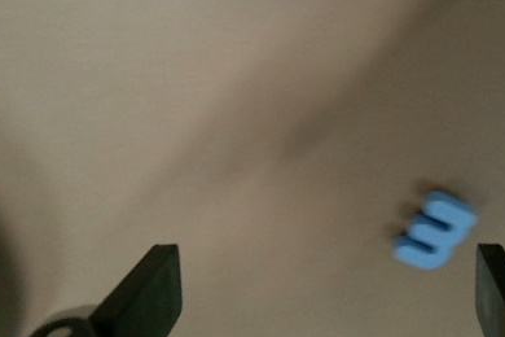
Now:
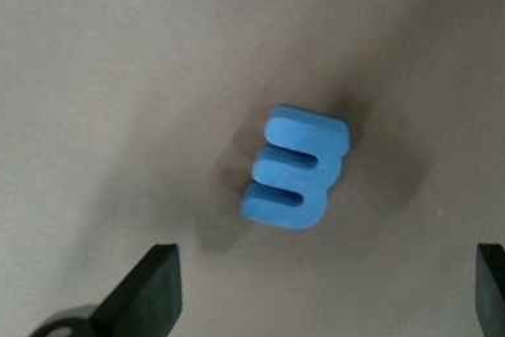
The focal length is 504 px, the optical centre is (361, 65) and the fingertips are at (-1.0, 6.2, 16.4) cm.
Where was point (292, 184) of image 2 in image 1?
[431, 241]
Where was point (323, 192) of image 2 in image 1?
[449, 247]
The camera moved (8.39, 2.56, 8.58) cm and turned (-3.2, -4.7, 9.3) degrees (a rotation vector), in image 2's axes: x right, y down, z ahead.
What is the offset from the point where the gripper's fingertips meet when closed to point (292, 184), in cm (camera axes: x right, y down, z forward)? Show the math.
In image 1: (431, 241)
Lens distortion: small
Corrected for the turn = (431, 241) rotated by (3.2, 4.7, -9.3) degrees = (497, 196)
Shift in x = 497 - 292 = 205 px
Pixels from centre = 497 - 361 = 136 px
Depth = (focal length * move right - pixels from centre * move ahead) / shift = (504 * 8.39 - 136 * 8.58) / 205 = (4228.56 - 1166.88) / 205 = 3061.68 / 205 = 14.9 cm
Right of the camera = (x - centre x) * depth / focal length = (292 - 361) * 14.9 / 504 = -2.0 cm
Down from the camera = (y - centre y) * depth / focal length = (184 - 65) * 14.9 / 504 = 3.5 cm
From the fingertips = (right, down, depth) - fingertips = (-2.0, 3.5, 14.9) - (-1.0, 6.2, 16.4) = (-1.0, -2.7, -1.5) cm
Is that point where the fingertips would close? no
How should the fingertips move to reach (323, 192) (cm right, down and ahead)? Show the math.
In image 1: (449, 247)
Lens distortion: small
Corrected for the turn = (449, 247) rotated by (3.2, 4.7, -9.3) degrees = (517, 199)
Shift in x = 517 - 323 = 194 px
Pixels from centre = 517 - 361 = 156 px
Depth = (focal length * move right - pixels from centre * move ahead) / shift = (504 * 8.39 - 156 * 8.58) / 194 = (4228.56 - 1338.48) / 194 = 2890.08 / 194 = 14.9 cm
Right of the camera = (x - centre x) * depth / focal length = (323 - 361) * 14.9 / 504 = -1.1 cm
Down from the camera = (y - centre y) * depth / focal length = (192 - 65) * 14.9 / 504 = 3.8 cm
From the fingertips = (right, down, depth) - fingertips = (-1.1, 3.8, 14.9) - (-1.0, 6.2, 16.4) = (-0.1, -2.4, -1.5) cm
Is that point where the fingertips would close? no
